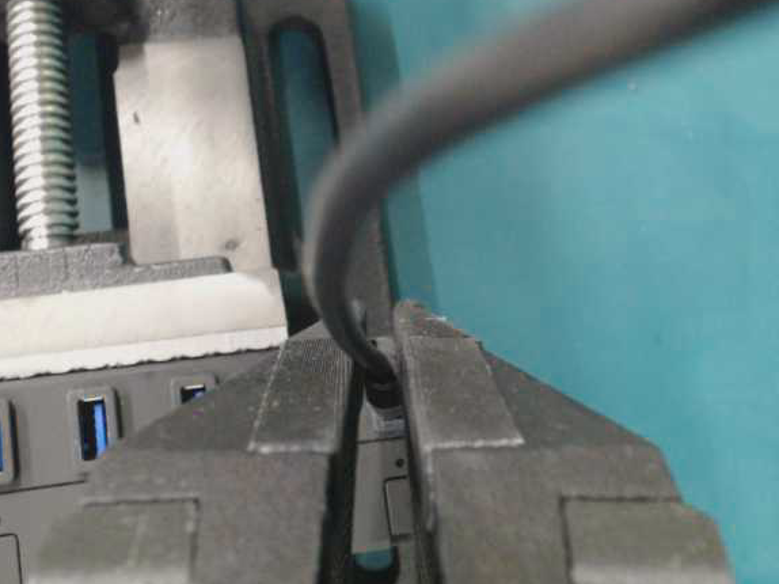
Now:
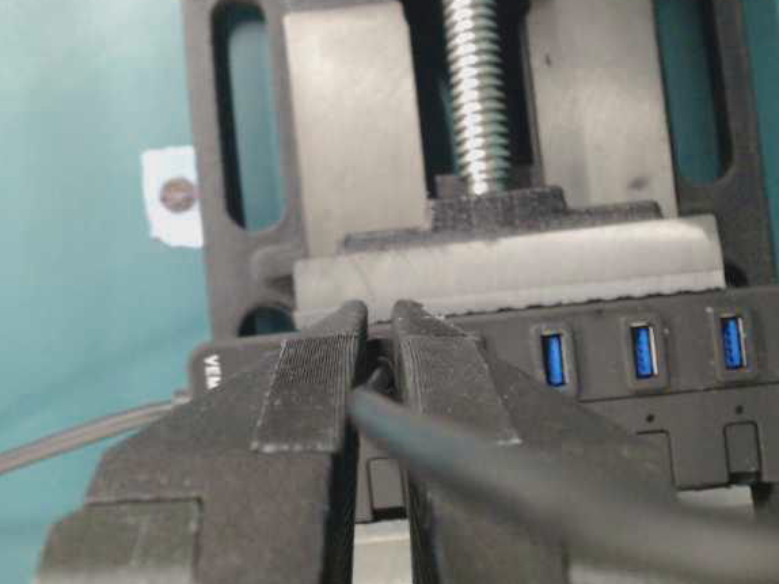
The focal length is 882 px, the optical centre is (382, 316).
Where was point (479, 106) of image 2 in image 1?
[42, 158]
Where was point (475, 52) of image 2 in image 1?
[39, 103]
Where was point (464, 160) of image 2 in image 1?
[23, 216]
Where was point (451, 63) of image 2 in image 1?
[13, 113]
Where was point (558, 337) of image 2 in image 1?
[102, 402]
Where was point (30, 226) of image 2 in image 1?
out of view
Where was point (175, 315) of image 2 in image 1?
out of view
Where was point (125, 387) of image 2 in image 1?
out of view
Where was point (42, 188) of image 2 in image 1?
out of view
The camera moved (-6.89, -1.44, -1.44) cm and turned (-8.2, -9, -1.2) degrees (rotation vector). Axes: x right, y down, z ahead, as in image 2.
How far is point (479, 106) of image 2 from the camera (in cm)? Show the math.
Match in image 1: (42, 158)
Lens distortion: small
Without the rotation = (42, 158) rotated by (8.2, 9, 1.2) degrees = (189, 28)
Disparity in x = 189 − 479 = -290 px
Pixels from centre = 189 − 382 = -193 px
Depth = (focal length × move right − pixels from centre × move ahead) / disparity = (882 × (-6.89) − (-193) × (-1.44)) / (-290) = (-6076.98 − 277.92) / (-290) = -6354.9 / (-290) = 21.9 cm
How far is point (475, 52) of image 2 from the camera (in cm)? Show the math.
Match in image 1: (39, 103)
Lens distortion: small
Without the rotation = (39, 103) rotated by (8.2, 9, 1.2) degrees = (185, -29)
Disparity in x = 185 − 475 = -290 px
Pixels from centre = 185 − 382 = -197 px
Depth = (focal length × move right − pixels from centre × move ahead) / disparity = (882 × (-6.89) − (-197) × (-1.44)) / (-290) = (-6076.98 − 283.68) / (-290) = -6360.66 / (-290) = 21.9 cm
